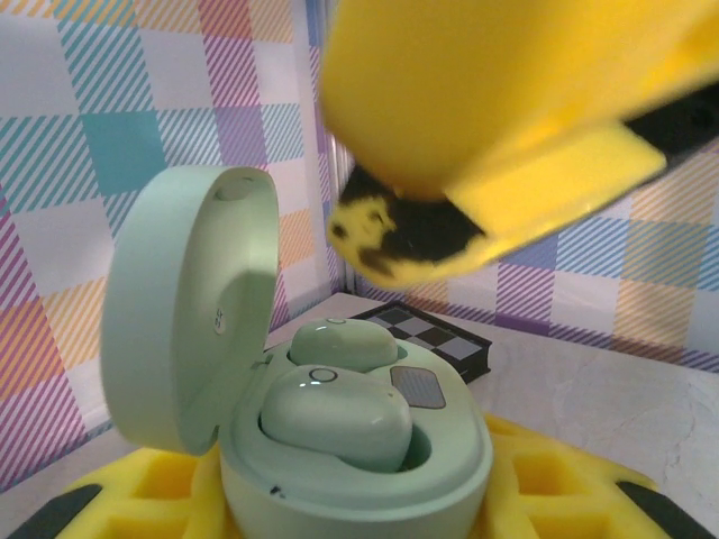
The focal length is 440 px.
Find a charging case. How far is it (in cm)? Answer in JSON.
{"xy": [288, 491], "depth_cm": 4.9}
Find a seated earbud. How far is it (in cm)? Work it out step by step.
Pixel: (330, 410)
Edge pixels: (269, 391), (410, 436)
Apparent size = √((410 - 269)² + (436 - 391)²) = 148 px
Actual size ≈ 2.1 cm
Depth = focal length · actual size / apparent size = 440 · 2.1 / 148 = 6.2 cm
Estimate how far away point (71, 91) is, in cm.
45.2
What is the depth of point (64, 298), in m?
0.472
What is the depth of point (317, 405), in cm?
5.8
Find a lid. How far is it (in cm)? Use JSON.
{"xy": [169, 268], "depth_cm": 4.4}
